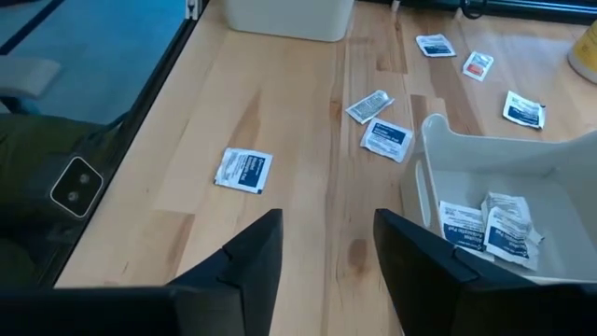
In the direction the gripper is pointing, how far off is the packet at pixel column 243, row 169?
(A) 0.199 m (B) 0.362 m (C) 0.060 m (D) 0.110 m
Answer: (A)
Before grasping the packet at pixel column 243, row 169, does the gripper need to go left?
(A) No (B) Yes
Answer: (B)
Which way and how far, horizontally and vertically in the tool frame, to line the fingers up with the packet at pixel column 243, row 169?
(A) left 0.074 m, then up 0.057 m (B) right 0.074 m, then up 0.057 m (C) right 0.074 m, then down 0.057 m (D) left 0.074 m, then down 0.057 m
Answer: (D)
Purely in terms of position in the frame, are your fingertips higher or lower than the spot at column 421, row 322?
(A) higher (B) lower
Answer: (A)
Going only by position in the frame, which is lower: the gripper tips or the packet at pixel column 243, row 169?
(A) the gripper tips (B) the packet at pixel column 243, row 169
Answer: (A)
